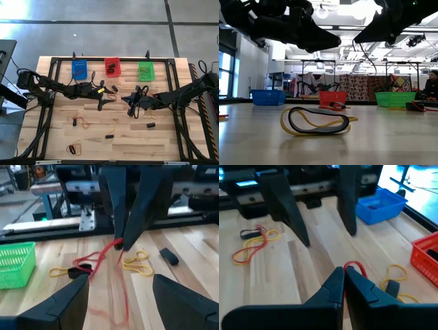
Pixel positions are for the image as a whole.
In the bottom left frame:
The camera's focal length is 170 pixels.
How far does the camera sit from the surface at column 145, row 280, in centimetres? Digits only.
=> 35.3
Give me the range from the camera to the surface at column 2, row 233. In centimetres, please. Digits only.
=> 57.5
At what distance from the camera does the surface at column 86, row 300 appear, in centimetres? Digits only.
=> 9.4
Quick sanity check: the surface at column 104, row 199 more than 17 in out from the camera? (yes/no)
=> no
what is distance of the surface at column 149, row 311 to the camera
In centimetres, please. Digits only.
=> 28.6
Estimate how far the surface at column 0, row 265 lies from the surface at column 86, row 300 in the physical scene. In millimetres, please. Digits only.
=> 433
